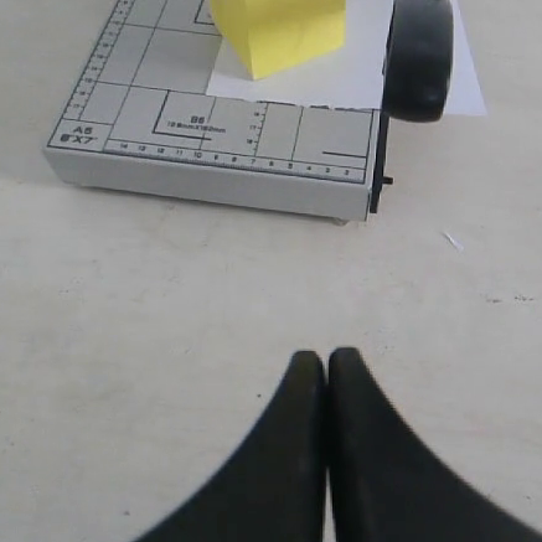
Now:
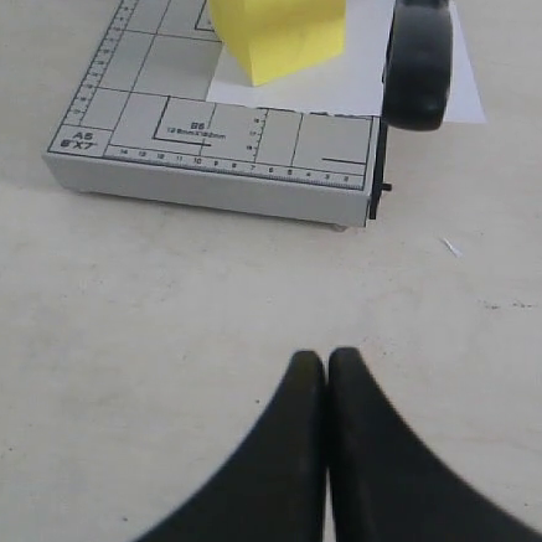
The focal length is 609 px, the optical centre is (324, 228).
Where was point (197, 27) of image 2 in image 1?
[197, 21]
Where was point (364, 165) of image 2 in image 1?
[364, 158]
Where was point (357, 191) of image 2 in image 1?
[358, 185]
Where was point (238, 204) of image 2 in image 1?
[238, 198]
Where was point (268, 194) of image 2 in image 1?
[268, 188]
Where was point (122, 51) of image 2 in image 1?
[121, 45]
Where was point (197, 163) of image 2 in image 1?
[198, 157]
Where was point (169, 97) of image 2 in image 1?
[168, 91]
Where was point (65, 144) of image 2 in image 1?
[64, 138]
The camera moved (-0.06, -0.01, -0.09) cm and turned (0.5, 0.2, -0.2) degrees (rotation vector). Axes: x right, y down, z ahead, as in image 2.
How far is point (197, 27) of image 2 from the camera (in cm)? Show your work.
Same point in image 1: (197, 21)
Lens distortion: small
Without the rotation = (197, 21) rotated by (-0.5, -0.2, 0.2) degrees = (196, 26)
Disparity in x = 196 - 197 = -1 px, too small to triangulate
Estimated depth: about 39.3 cm
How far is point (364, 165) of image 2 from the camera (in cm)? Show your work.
Same point in image 1: (364, 158)
Lens distortion: small
Without the rotation = (364, 158) rotated by (-0.5, -0.2, 0.2) degrees = (362, 164)
Disparity in x = 362 - 364 = -2 px, too small to triangulate
Estimated depth: about 33.1 cm
